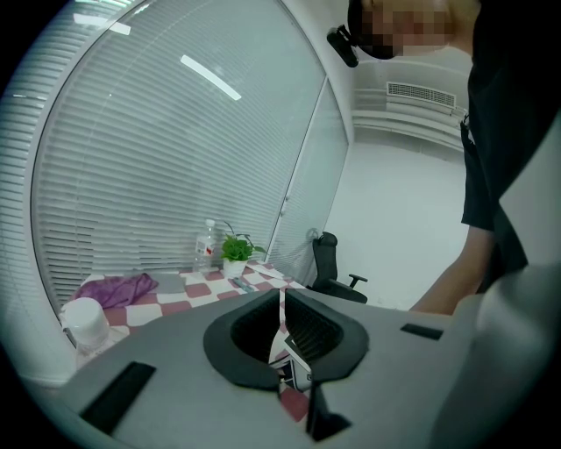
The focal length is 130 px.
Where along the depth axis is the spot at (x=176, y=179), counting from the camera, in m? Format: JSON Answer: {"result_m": 0.370}
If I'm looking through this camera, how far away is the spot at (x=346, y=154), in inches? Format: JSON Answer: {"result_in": 70.8}
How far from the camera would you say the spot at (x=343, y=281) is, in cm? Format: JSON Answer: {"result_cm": 164.0}
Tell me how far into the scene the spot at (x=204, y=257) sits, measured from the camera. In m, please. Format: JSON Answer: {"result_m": 0.430}
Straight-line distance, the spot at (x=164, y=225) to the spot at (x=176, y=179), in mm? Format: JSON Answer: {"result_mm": 169}
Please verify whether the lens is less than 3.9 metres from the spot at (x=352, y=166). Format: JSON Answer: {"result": true}
